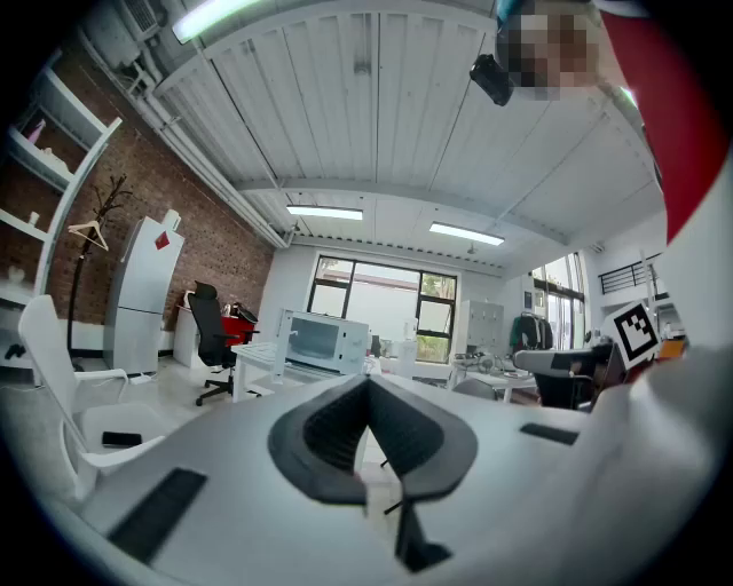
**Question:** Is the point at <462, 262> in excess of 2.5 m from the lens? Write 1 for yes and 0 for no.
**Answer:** 1

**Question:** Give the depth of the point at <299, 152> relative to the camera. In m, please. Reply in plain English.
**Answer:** That's 1.66 m.

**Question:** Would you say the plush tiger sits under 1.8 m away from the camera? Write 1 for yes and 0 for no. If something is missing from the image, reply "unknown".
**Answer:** unknown

